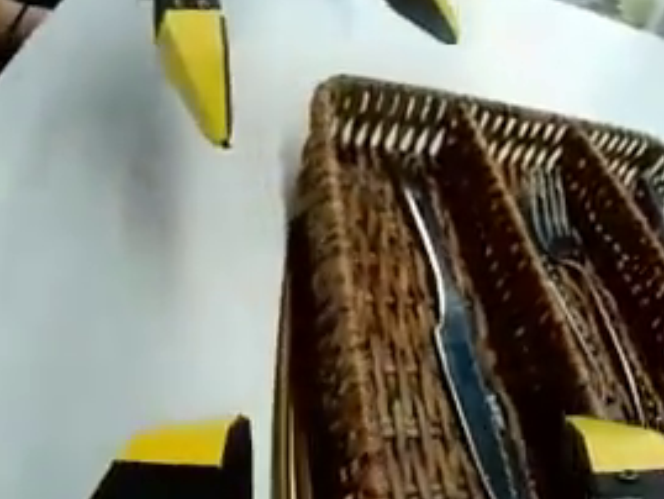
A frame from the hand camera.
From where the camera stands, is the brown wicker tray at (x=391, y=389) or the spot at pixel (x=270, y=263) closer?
The brown wicker tray at (x=391, y=389).
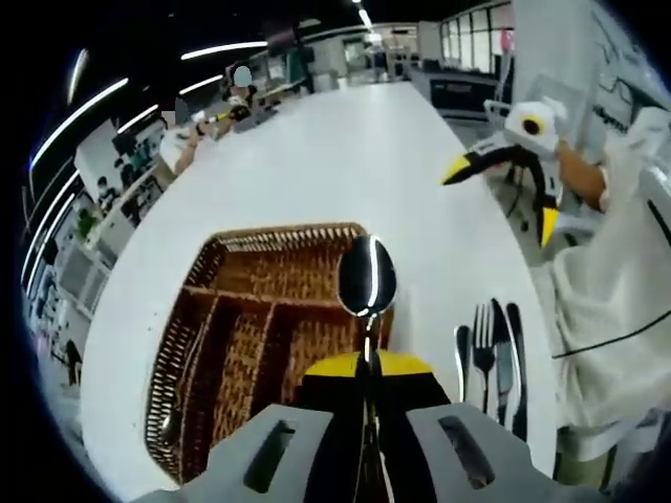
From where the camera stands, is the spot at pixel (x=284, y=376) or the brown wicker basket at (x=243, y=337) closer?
The spot at pixel (x=284, y=376).
